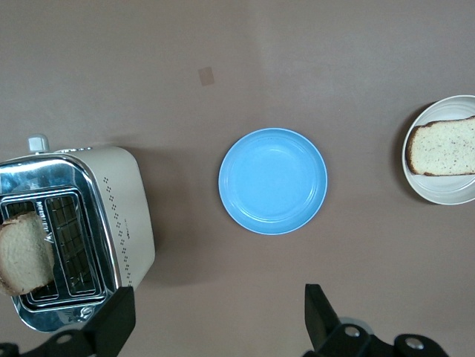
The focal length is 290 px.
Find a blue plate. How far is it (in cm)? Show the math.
Pixel: (272, 182)
Opposite edges: (218, 181), (326, 181)
Size in the image = 326 - 218 = 108 px
Actual size ~ 20.0 cm
Distance = focal length * actual size / size in the image = 290 * 20.0 / 108 = 53.7 cm
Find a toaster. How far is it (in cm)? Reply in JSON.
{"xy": [84, 191], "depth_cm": 36.7}
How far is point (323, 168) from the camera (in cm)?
52.4
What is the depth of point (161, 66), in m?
0.513
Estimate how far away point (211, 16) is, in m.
0.499
